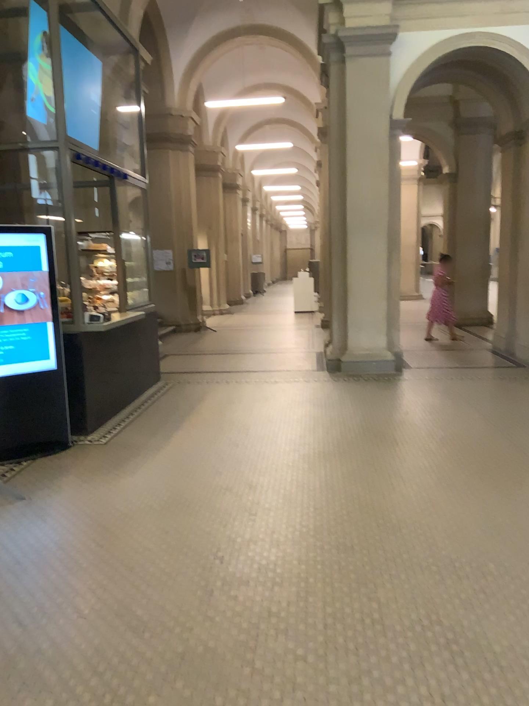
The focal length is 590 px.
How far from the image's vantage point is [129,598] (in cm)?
264

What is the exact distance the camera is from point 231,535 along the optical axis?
3229mm

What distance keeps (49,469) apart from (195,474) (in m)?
1.14

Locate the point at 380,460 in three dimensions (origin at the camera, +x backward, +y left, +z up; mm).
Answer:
(-4320, -843, -805)

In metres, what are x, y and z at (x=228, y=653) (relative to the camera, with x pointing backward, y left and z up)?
(-2.25, 0.14, -1.16)

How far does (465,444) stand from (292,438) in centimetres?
138

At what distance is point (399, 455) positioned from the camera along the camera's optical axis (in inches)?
174

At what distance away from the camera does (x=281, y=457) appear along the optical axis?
14.6 feet

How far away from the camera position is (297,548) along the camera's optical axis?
305cm

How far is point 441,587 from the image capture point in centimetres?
266

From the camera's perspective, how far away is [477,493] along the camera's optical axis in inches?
145

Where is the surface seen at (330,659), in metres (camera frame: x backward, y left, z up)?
(-2.20, -0.24, -1.15)

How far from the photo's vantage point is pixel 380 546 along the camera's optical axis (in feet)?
10.0

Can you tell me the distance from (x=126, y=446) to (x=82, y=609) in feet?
7.61

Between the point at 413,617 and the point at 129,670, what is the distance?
1150 mm

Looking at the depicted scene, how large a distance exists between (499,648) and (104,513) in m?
2.29

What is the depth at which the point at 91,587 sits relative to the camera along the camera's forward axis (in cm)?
274
